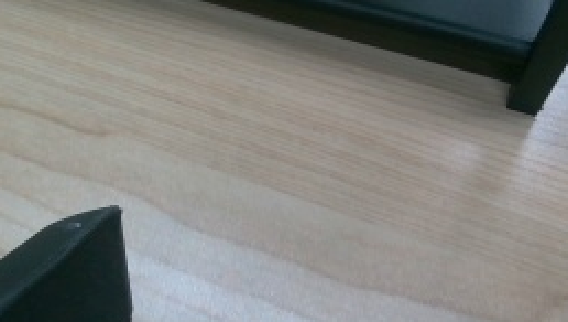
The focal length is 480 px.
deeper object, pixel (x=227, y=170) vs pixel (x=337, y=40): pixel (x=337, y=40)
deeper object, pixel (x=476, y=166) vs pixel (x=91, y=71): pixel (x=91, y=71)
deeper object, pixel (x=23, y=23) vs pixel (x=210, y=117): pixel (x=23, y=23)
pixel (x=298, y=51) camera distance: 0.171 m
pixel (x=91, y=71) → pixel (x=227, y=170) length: 0.063 m
